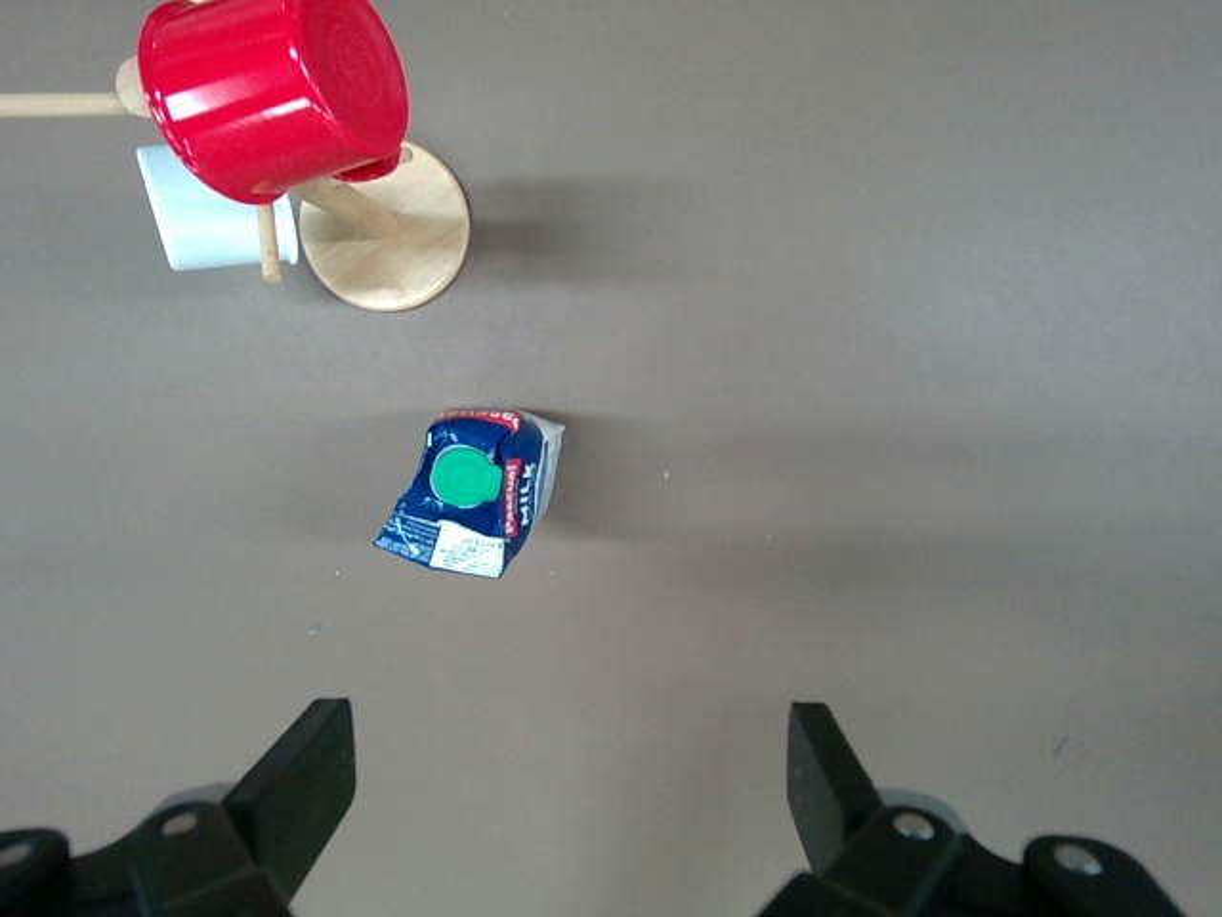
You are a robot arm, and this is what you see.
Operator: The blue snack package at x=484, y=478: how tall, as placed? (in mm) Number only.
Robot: 200
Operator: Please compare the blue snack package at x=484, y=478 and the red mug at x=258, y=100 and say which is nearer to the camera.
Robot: red mug
